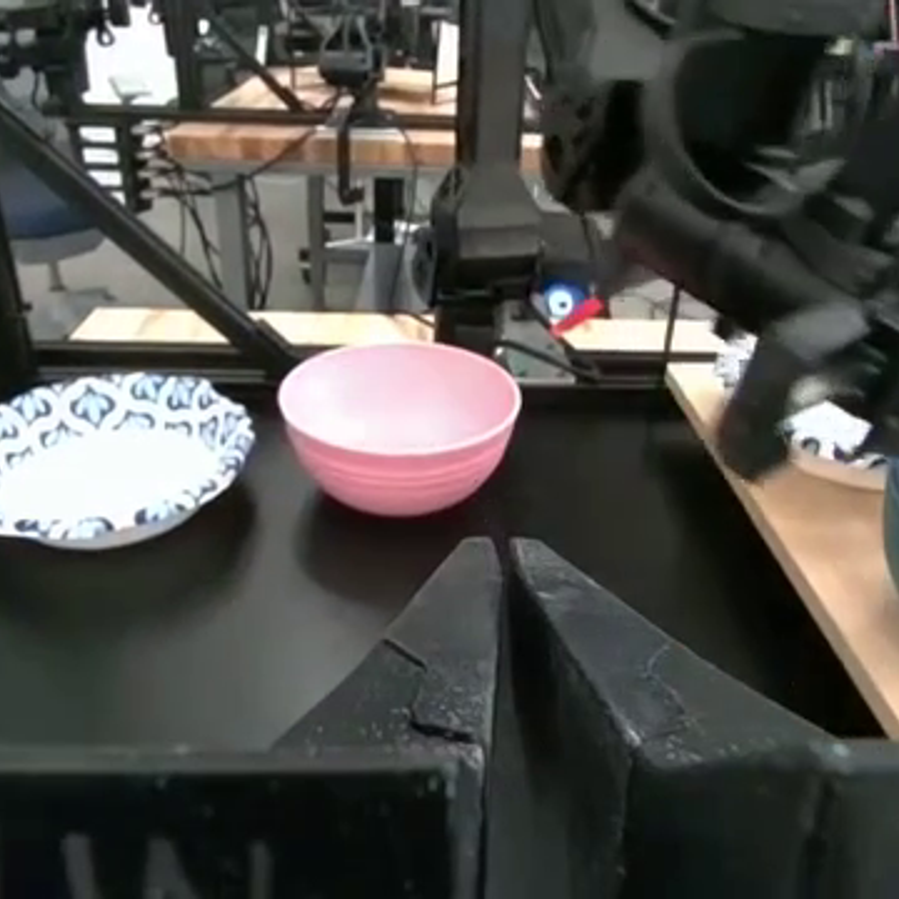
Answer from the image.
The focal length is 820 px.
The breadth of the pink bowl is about 0.126 m.
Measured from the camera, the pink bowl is 0.559 m away.
